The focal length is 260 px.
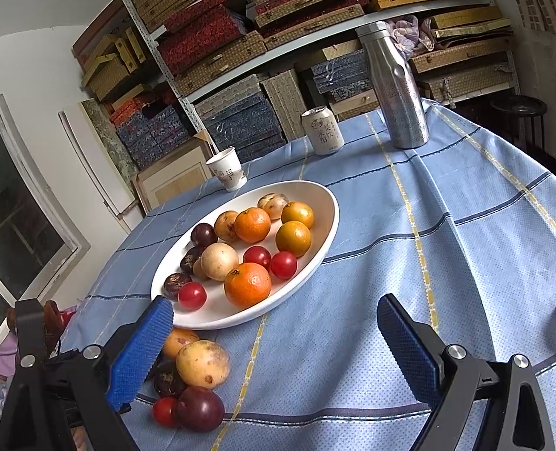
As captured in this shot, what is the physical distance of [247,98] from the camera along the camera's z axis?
1.28 meters

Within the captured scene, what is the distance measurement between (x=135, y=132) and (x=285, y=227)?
1696mm

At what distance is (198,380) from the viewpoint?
174 mm

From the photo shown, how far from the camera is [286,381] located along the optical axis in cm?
17.3

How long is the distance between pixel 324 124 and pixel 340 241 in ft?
0.90

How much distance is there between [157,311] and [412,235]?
0.742ft

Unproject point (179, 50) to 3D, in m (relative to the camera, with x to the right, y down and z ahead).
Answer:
(-0.500, -0.889, 1.044)

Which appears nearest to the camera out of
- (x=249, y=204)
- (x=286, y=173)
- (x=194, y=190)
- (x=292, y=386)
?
(x=292, y=386)

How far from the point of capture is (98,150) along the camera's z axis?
1365 mm

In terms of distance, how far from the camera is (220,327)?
215 millimetres

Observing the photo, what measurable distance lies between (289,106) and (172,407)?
138.6cm

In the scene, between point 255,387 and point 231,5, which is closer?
point 255,387

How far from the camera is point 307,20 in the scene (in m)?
1.04

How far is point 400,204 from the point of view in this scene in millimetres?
277

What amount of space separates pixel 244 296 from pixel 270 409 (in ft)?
0.33

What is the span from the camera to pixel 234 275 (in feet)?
0.77

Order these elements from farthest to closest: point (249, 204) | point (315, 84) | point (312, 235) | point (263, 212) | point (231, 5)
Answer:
point (315, 84) > point (231, 5) > point (249, 204) > point (263, 212) > point (312, 235)

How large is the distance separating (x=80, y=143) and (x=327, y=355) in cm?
175.6

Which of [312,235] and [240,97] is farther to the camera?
[240,97]

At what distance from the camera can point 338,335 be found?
18.9 centimetres

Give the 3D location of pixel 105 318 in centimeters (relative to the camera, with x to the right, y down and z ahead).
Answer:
(-31.3, 16.8, 37.9)

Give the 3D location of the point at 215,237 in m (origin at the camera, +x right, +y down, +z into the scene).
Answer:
(-0.089, 0.017, 0.370)
